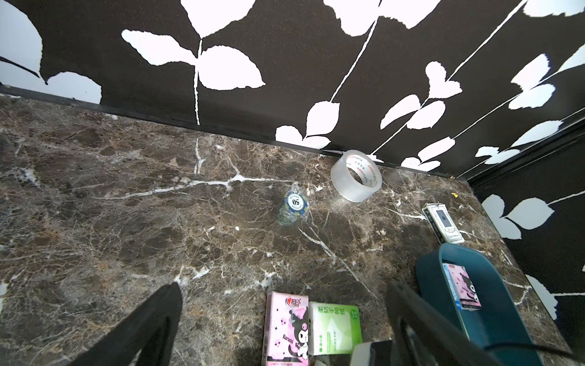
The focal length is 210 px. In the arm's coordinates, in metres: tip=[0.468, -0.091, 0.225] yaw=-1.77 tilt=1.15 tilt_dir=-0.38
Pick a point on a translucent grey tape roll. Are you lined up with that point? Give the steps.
Translucent grey tape roll: at (356, 191)
Spot straight below the gripper: (223, 324)
Offset right in the image: about 0.218 m
Offset up in the image: about 0.212 m
Image right, in the arm's axes = (cos(yaw), sin(yaw)) = (cos(-1.77), sin(-1.77)) = (-0.198, -0.980)
Image up, in the arm's axes = (-sin(yaw), cos(yaw)) = (0.980, -0.198)
Move = offset right * image right + offset up * image up = 0.218 * (-0.198, -0.980) + 0.212 * (0.980, -0.198) = (0.165, -0.256) m
New position = tip + move = (0.468, -0.091) + (0.165, -0.256) = (0.633, -0.347) m
Length of the move = sqrt(0.165^2 + (-0.256)^2) = 0.305 m
Lined up (within 0.02 m)? 0.305 >= 0.02, so no
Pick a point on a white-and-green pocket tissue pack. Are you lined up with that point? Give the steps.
White-and-green pocket tissue pack: at (334, 321)
Spot straight below the gripper: (223, 324)
Offset right in the image: about 0.139 m
Offset up in the image: about 0.006 m
Image right, in the arm's axes = (cos(yaw), sin(yaw)) = (cos(-1.77), sin(-1.77)) = (-0.198, -0.980)
Image up, in the arm's axes = (-sin(yaw), cos(yaw)) = (0.980, -0.198)
Move = offset right * image right + offset up * image up = 0.139 * (-0.198, -0.980) + 0.006 * (0.980, -0.198) = (-0.022, -0.137) m
New position = tip + move = (0.468, -0.091) + (-0.022, -0.137) = (0.446, -0.228) m
Length of the move = sqrt((-0.022)^2 + (-0.137)^2) = 0.139 m
Lined up (within 0.02 m)? 0.139 >= 0.02, so no
